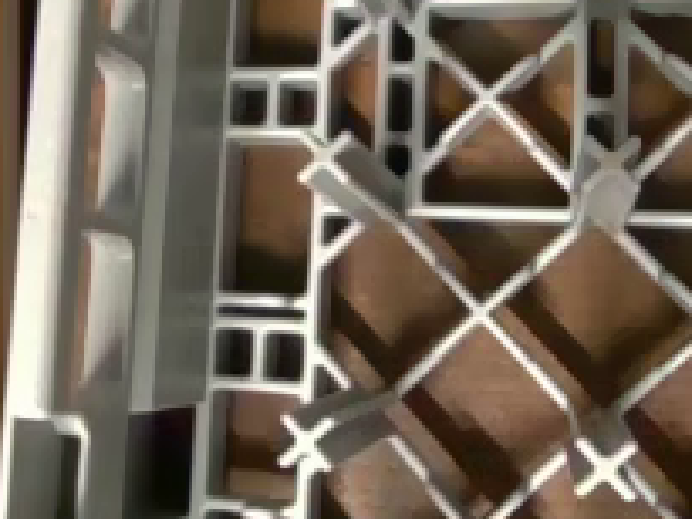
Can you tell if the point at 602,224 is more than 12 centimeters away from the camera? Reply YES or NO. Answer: YES
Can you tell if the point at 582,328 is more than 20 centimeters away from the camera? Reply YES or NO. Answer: YES
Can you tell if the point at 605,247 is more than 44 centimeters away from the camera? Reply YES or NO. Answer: NO
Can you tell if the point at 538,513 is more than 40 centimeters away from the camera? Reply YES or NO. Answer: NO
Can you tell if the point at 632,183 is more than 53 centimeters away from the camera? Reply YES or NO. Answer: NO
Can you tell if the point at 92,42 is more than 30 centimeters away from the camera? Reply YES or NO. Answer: NO
